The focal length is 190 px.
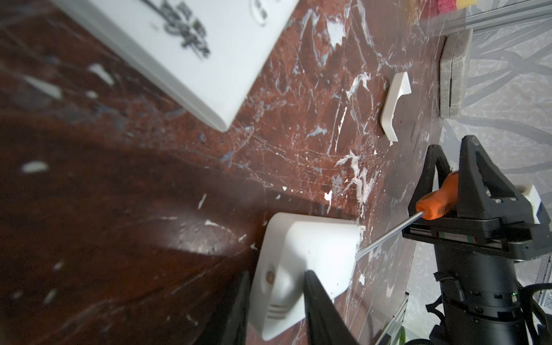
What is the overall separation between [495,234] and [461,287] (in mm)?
58

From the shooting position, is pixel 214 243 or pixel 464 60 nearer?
pixel 214 243

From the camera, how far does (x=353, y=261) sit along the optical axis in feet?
0.476

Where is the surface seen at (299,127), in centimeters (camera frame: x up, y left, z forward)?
(2.3, -1.4, 10.8)

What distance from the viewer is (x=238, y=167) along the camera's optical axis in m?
0.084

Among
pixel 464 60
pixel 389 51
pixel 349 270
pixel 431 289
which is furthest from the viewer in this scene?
pixel 431 289

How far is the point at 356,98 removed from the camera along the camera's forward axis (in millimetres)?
150

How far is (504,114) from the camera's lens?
48.2cm

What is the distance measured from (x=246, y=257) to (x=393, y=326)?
54.2cm

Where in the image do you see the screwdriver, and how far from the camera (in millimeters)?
(437, 201), 200 millimeters

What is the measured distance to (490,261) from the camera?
6.78 inches

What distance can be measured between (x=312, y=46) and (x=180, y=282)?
12.2cm

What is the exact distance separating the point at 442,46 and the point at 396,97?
11.44 inches

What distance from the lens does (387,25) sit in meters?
0.168

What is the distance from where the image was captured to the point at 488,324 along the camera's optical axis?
0.171m

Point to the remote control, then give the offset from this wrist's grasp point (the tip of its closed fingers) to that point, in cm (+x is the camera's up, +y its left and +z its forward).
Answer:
(316, 251), offset (1.1, -2.3, 1.0)

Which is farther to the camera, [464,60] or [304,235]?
[464,60]

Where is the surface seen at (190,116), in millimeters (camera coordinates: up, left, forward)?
(18, 29, 67)

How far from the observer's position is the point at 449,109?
421 millimetres
